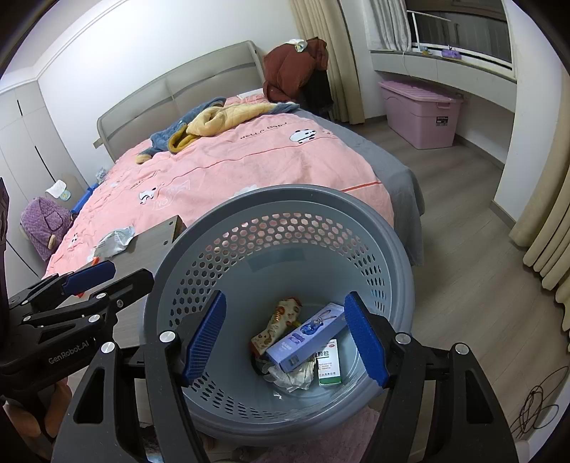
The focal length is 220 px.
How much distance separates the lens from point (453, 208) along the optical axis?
92.5 centimetres

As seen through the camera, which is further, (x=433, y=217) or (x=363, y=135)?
(x=363, y=135)

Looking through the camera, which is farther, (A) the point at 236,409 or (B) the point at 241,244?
(B) the point at 241,244

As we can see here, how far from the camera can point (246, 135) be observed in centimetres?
79.3

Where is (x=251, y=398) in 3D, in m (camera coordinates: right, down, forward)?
(-0.047, 0.222, 0.244)

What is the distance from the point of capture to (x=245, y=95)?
1.644 metres

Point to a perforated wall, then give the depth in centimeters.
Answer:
[388,256], 16.2 centimeters

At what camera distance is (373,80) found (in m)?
1.528

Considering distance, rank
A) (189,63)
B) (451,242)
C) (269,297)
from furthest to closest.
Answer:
(189,63) → (451,242) → (269,297)

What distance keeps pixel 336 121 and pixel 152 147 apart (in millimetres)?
1649

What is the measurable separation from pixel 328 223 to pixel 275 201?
0.070 m

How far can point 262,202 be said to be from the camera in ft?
0.886

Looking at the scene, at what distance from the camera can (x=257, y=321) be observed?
1.254 feet

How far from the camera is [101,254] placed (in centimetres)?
30.2

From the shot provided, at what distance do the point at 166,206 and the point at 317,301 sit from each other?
445mm

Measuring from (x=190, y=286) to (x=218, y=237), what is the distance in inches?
2.93

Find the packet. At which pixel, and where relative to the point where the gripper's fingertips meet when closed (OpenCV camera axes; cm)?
(114, 242), offset (-31.5, -3.0, 18.3)

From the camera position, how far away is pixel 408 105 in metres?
1.220

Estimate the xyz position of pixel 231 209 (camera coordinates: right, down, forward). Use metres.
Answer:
(-0.068, -0.037, 0.271)
